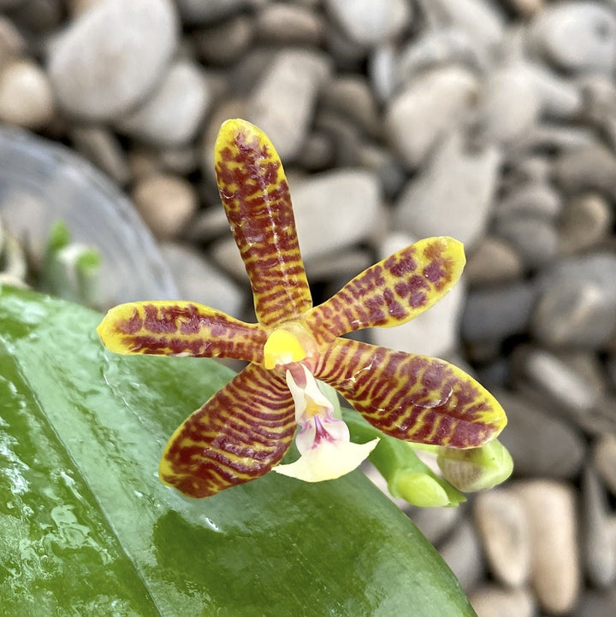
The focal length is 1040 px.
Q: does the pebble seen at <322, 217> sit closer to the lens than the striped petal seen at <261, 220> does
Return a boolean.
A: False
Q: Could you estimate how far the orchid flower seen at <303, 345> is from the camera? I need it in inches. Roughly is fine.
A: 5 in
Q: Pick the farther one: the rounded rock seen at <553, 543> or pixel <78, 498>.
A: The rounded rock seen at <553, 543>
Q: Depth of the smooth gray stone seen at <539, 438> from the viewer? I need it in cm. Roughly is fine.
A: 27 cm
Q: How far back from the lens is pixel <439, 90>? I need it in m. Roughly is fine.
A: 0.29 m
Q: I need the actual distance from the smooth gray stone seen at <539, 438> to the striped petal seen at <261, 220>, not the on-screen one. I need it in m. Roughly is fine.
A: 0.16 m
